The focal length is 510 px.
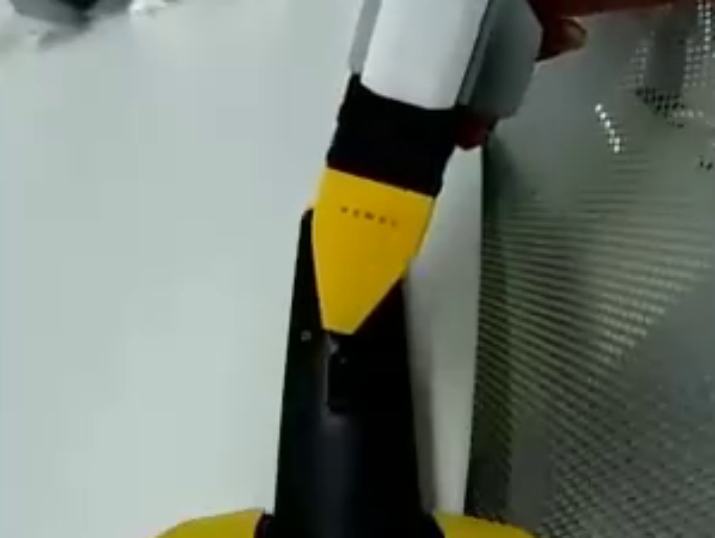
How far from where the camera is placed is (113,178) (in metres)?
0.242

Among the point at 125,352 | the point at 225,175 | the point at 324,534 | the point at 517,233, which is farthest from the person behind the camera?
the point at 225,175

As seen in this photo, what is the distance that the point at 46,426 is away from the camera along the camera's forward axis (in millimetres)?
141

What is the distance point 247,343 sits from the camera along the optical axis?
16.8cm

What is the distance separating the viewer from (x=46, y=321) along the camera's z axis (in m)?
0.173

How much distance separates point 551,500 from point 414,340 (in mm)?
71

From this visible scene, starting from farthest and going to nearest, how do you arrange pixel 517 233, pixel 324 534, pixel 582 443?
pixel 517 233 → pixel 582 443 → pixel 324 534

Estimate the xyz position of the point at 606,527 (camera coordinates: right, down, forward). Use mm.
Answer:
(73, 76, 122)

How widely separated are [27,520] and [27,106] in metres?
0.338

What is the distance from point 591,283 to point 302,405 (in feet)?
0.361

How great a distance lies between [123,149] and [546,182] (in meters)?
0.227

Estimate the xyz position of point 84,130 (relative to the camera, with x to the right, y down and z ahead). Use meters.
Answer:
(-0.178, -0.090, 0.286)

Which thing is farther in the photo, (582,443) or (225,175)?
(225,175)

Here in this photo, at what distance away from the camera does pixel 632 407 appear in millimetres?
135

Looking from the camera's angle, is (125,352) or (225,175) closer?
(125,352)

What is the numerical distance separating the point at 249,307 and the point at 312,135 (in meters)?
0.122

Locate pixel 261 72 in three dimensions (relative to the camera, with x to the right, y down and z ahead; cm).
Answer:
(-6.7, -13.7, 33.1)

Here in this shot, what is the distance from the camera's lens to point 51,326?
172 millimetres

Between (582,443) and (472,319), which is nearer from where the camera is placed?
(582,443)

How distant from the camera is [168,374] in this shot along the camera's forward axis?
15.9 cm

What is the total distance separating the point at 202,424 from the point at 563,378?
0.395 ft

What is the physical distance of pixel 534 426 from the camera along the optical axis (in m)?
0.160

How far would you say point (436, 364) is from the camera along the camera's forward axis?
0.161 meters
